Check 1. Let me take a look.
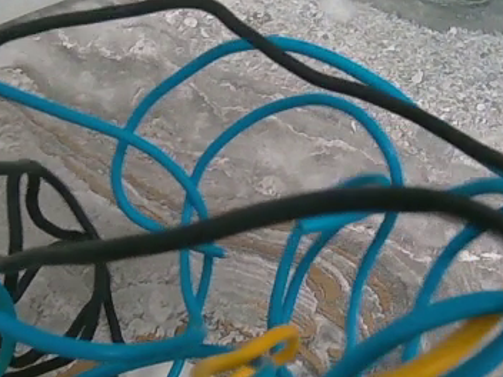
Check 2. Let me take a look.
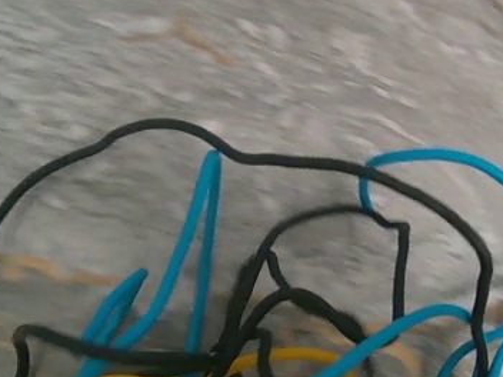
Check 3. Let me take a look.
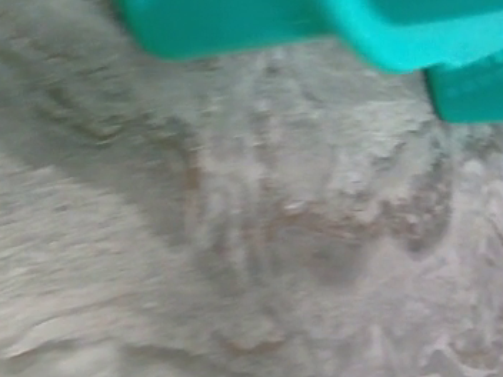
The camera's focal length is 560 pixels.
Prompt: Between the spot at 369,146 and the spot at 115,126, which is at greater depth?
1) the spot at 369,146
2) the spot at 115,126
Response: 1)

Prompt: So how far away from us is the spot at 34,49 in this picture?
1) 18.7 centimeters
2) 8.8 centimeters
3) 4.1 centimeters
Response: 1)

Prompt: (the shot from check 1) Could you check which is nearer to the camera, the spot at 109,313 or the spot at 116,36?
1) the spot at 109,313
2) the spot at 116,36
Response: 1)

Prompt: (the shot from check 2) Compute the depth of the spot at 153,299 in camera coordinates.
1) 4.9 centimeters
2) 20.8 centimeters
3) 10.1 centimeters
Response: 3)

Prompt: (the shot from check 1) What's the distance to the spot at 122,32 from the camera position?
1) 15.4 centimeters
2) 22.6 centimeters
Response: 1)

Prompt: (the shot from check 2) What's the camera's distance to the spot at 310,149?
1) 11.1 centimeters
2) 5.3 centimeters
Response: 1)

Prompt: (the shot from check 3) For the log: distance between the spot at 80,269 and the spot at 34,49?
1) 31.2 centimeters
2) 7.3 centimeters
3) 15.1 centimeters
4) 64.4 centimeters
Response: 2)

